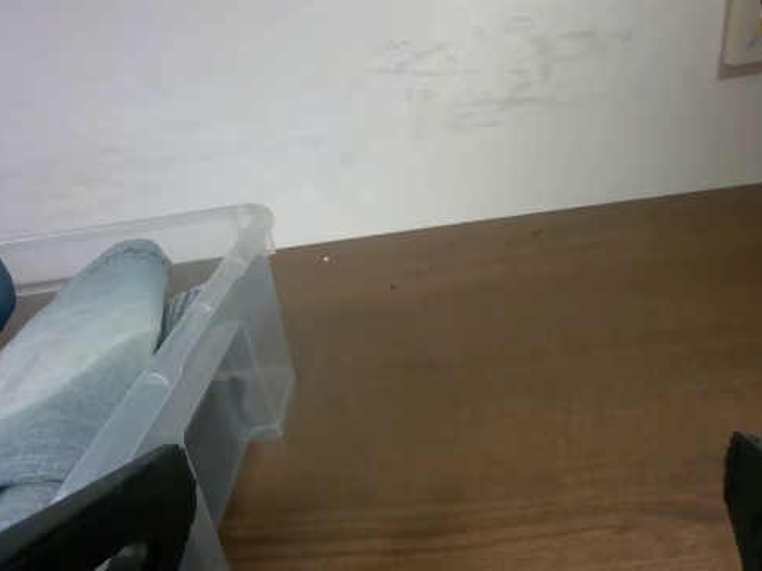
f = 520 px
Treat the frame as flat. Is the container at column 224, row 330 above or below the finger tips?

In the frame, the container at column 224, row 330 is above the finger tips.

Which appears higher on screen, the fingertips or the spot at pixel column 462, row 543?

In the camera image, the fingertips appear higher than the spot at pixel column 462, row 543.

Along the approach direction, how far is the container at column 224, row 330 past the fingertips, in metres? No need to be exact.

Estimated 0.15 m.

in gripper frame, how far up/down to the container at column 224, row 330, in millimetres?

For the arm to point straight at the container at column 224, row 330, its up/down shift in the end effector's frame is 55 mm down.

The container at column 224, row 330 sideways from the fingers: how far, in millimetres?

106 mm left to line up with the container at column 224, row 330.

